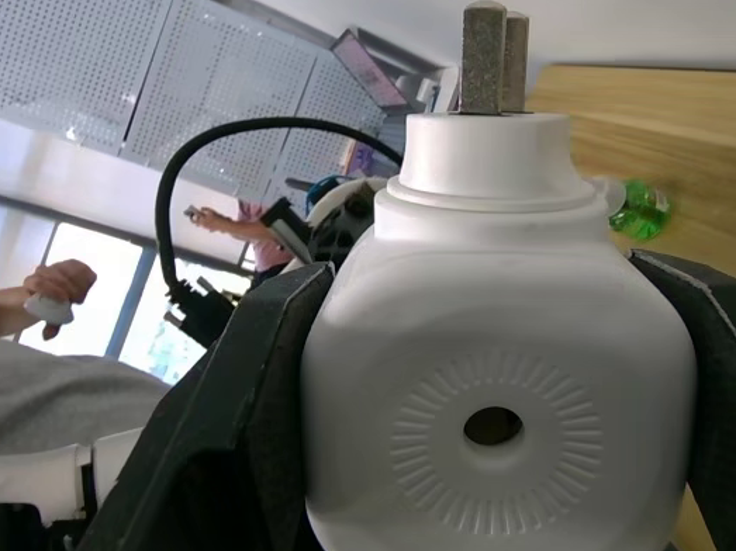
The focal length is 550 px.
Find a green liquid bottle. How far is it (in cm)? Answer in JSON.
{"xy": [642, 205], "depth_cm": 41.9}
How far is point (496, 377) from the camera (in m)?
0.075
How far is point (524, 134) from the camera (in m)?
0.079
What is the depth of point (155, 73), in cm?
141.3
